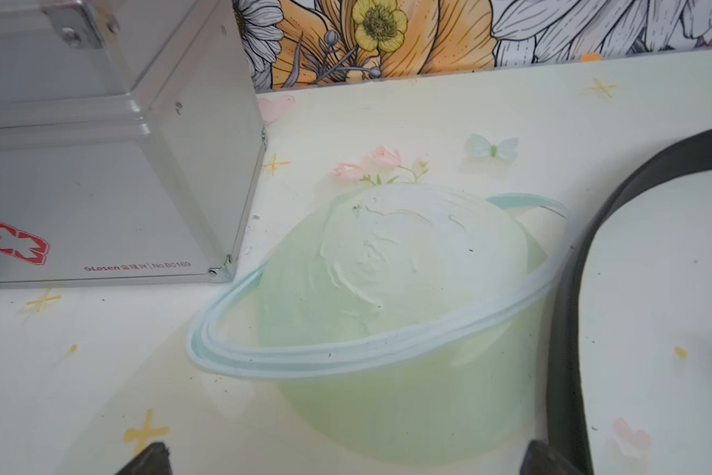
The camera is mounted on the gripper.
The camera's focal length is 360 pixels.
Q: Find how much the silver metal case at (43,172) is above or below the end effector axis, per the wrist camera. Round it. Reply in plain English.
A: To bring the jaws onto the silver metal case at (43,172) vertically in the wrist view, the gripper should travel 5 cm up.
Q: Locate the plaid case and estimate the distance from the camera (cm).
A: I'd need a view that shows the plaid case, and this one doesn't.
